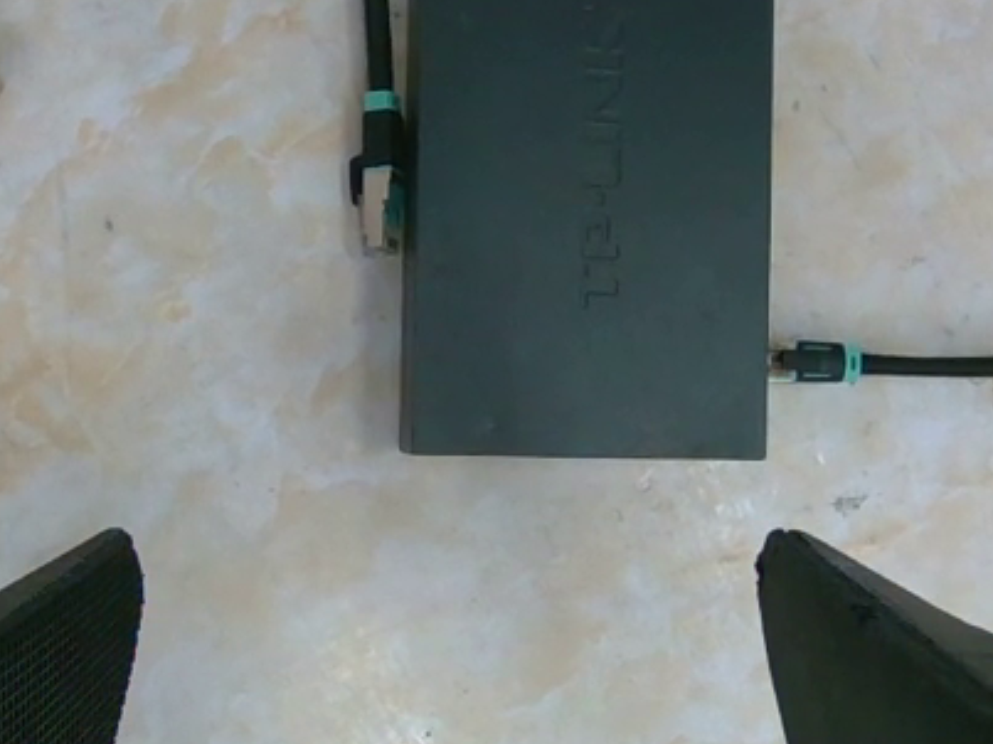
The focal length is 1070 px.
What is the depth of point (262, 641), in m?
0.29
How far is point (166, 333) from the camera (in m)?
0.29
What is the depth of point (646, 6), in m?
0.29
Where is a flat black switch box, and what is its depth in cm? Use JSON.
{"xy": [590, 153], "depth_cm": 28.4}
